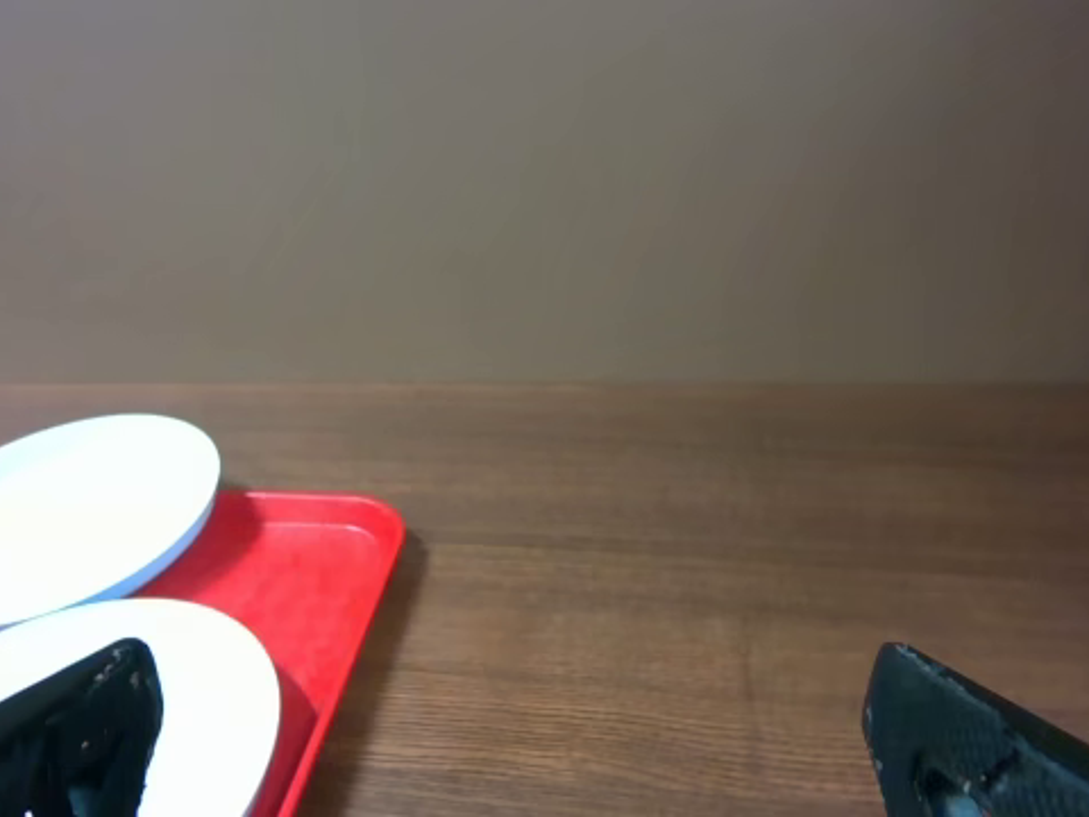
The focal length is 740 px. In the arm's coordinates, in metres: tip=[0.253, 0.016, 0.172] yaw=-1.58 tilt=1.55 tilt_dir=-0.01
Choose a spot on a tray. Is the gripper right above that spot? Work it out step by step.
Tray: at (289, 557)
Where the gripper would land: below the image
Offset right in the image ≈ -0.135 m
Offset up in the image ≈ 0.266 m
Image right, in the arm's axes = (cos(yaw), sin(yaw)) = (cos(-1.58), sin(-1.58)) = (-0.009, -1.000)
Image up, in the arm's axes = (-sin(yaw), cos(yaw)) = (1.000, -0.009)
Move = offset right · image right + offset up · image up = -0.135 · (-0.009, -1.000) + 0.266 · (1.000, -0.009) = (0.267, 0.133) m
Goal = tip + move = (0.253, 0.016) + (0.267, 0.133) = (0.520, 0.149) m
Distance to move = √(0.267² + 0.133²) = 0.298 m
Lined up (within 0.02 m)? 0.298 ≥ 0.02, so no
